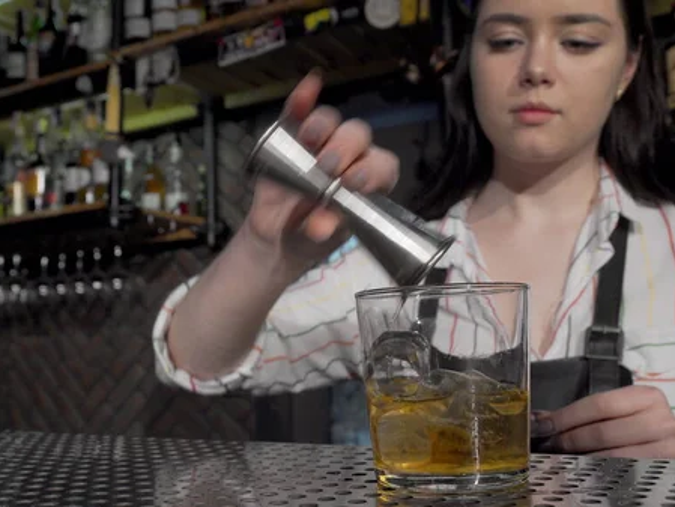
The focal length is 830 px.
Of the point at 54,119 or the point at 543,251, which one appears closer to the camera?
the point at 543,251

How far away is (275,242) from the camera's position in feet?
3.44

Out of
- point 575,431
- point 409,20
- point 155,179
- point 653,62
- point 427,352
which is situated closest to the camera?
point 427,352

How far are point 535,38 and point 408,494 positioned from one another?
3.25ft

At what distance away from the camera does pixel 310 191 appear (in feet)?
2.44

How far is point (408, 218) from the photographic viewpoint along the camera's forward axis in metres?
0.73

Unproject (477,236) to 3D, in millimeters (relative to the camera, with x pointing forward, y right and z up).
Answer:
(1569, 262, 31)

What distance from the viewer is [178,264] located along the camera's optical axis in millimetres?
3128

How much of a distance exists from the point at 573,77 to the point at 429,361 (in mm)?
908

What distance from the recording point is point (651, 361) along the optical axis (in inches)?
53.4

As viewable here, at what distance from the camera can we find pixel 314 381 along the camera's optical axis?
5.14 ft

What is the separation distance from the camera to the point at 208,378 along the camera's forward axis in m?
1.33

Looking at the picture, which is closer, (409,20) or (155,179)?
(409,20)

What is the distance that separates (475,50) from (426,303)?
3.19 ft

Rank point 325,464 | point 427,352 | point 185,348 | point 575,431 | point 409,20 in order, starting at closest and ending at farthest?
point 427,352
point 325,464
point 575,431
point 185,348
point 409,20

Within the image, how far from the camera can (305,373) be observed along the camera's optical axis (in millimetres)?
1546

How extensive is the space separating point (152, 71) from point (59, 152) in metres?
0.87

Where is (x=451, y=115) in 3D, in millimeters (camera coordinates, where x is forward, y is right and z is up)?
(1666, 228, 275)

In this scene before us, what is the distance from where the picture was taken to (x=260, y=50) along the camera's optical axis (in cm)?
246

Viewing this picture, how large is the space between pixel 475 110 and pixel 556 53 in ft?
0.80

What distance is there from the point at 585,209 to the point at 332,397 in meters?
1.24

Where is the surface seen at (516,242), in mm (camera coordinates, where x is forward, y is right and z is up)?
(1525, 326, 19)

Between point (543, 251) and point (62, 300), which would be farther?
point (62, 300)
